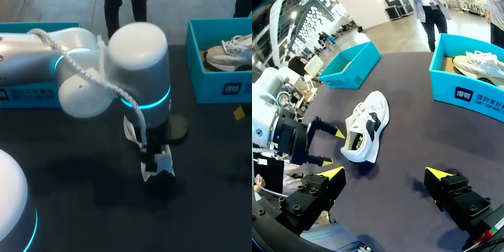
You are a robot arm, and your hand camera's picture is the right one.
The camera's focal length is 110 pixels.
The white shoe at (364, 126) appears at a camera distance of 34.1 cm.
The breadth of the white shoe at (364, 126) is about 13.9 cm.
